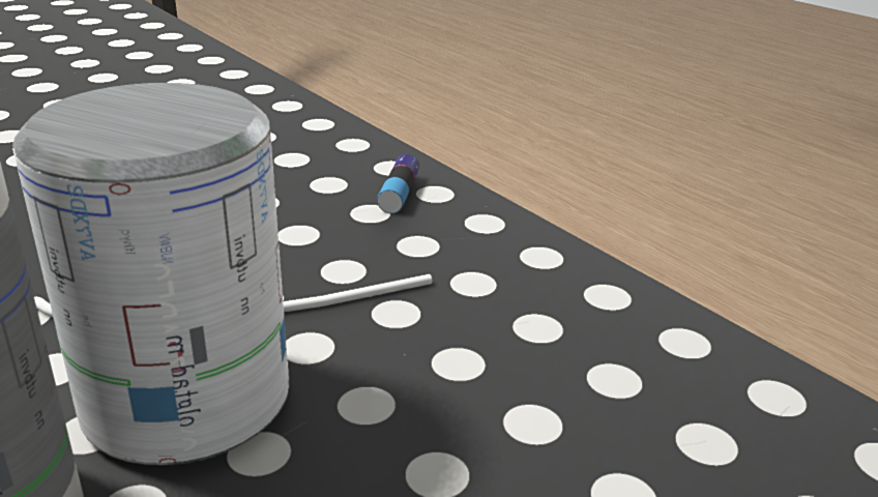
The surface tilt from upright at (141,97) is 90 degrees.
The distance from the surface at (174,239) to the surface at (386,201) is 8.3 in.
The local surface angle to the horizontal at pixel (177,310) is 90 degrees.
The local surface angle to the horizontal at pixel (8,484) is 90 degrees.
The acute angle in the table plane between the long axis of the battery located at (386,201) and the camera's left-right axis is 81 degrees.
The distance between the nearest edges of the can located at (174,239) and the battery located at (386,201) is 5.2 in.
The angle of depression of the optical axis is 29 degrees.
